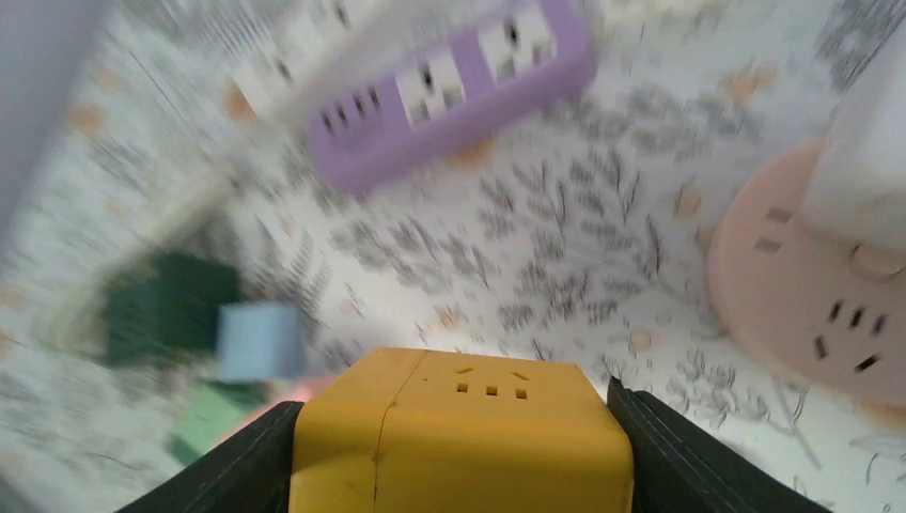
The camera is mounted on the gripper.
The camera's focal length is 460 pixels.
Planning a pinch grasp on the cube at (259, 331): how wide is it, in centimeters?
4.6 centimeters
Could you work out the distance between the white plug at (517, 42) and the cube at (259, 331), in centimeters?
20.7 centimeters
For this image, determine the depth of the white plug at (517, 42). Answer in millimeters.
231 millimeters
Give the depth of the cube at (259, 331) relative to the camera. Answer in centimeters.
25.5 centimeters
